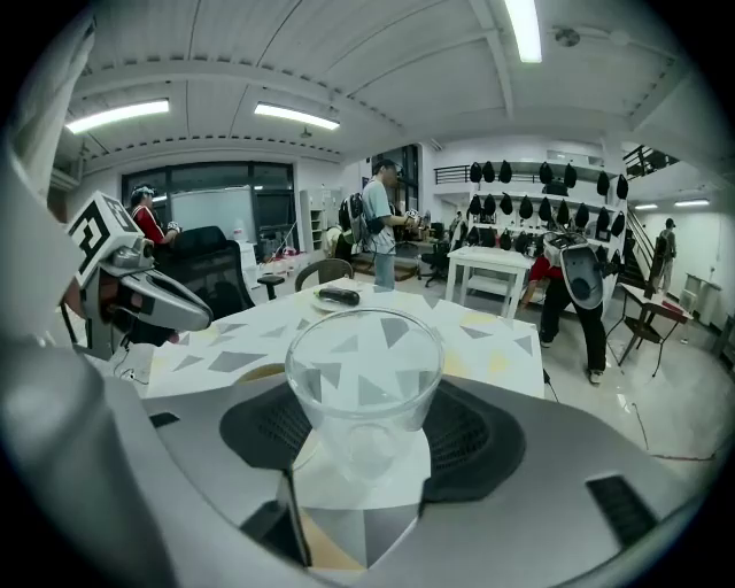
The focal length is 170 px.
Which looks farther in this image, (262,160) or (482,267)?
(262,160)

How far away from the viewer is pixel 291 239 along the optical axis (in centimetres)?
378.6

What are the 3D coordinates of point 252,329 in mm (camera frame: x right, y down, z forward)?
(-305, 107, 393)

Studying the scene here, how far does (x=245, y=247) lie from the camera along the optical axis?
108.06 inches

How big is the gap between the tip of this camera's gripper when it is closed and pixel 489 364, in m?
0.28

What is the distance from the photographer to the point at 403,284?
2.82m

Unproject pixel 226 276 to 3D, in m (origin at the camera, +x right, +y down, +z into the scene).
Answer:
(-0.928, -0.075, 0.940)

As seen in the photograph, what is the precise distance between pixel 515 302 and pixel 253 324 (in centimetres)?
146.2

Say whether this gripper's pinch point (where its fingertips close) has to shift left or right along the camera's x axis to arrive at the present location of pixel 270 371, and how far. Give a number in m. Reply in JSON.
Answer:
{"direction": "left", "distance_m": 0.132}

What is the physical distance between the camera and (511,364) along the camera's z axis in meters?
0.24

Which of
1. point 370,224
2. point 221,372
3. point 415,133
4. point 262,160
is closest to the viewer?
point 221,372

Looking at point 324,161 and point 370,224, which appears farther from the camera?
point 324,161

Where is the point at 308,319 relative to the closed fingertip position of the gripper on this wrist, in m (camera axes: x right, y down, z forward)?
(-0.155, 0.031, 0.331)

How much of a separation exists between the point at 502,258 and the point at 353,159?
414.2cm

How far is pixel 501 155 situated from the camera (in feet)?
10.18

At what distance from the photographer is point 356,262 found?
12.767 feet

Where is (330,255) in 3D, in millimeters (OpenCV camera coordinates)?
(-898, -728, 3827)

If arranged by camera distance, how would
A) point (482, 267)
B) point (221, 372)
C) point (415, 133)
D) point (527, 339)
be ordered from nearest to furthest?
point (221, 372), point (527, 339), point (482, 267), point (415, 133)

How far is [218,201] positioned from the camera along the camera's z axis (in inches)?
100.21

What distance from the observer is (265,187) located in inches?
123.67

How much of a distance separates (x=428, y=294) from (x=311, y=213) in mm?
2922

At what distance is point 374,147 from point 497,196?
9.368 ft

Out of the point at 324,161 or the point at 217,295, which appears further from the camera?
the point at 324,161

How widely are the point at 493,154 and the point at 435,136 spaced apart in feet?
7.60

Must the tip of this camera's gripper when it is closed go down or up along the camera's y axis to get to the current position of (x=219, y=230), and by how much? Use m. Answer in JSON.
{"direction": "up", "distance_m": 0.422}

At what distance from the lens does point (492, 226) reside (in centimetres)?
180.5

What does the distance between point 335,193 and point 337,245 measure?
1.48 metres
